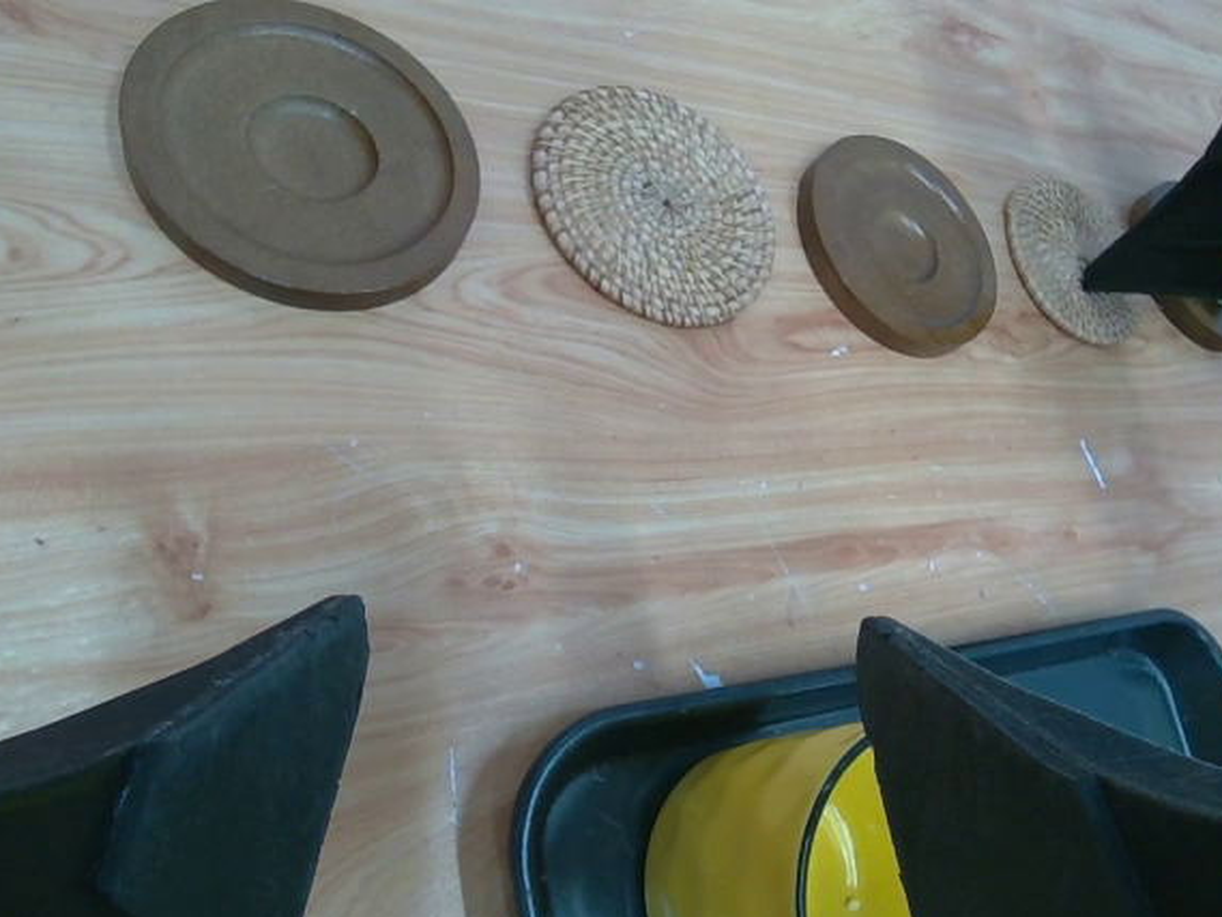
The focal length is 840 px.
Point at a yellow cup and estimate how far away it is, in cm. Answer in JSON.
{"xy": [778, 913], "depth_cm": 18.6}
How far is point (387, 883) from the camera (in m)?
0.225
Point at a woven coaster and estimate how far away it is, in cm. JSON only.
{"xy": [649, 202], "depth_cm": 32.7}
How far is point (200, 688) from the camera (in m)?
0.100
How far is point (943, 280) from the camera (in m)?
0.388
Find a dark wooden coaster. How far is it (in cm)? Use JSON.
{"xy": [301, 155], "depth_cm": 27.0}
